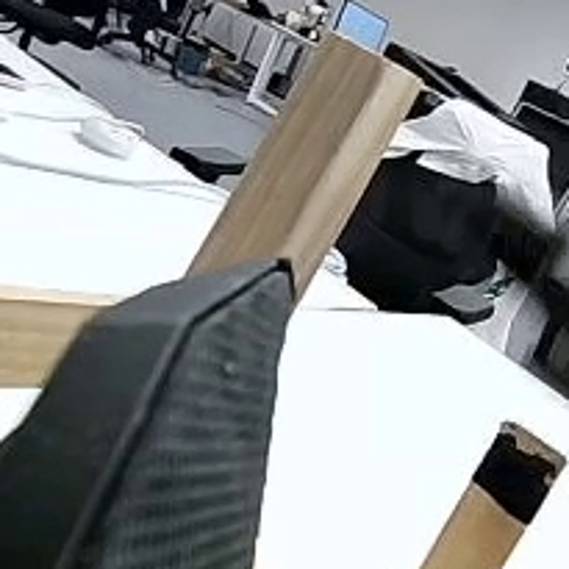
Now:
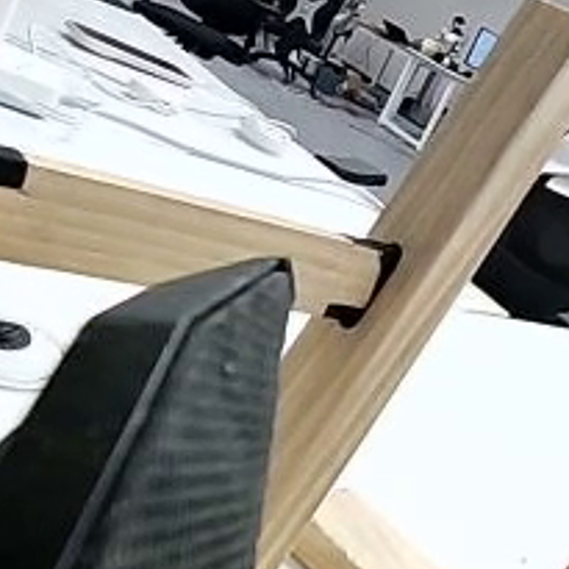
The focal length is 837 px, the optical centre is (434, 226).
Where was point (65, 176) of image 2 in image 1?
out of view
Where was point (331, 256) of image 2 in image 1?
hidden
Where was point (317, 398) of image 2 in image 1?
hidden
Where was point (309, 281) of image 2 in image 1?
hidden
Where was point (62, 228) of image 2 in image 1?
out of view
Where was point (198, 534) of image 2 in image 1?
on the gripper
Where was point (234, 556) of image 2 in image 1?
on the gripper
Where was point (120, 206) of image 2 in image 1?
out of view
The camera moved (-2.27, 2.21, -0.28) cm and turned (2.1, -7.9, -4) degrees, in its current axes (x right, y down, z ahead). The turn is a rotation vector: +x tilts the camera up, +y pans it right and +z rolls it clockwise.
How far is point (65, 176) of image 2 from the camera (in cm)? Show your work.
Same point in image 1: out of view, so can't triangulate
Depth by eye ≈ 19.2 cm
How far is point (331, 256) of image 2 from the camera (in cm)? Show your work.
Same point in image 1: hidden, so can't triangulate
Depth by eye ≈ 24.1 cm
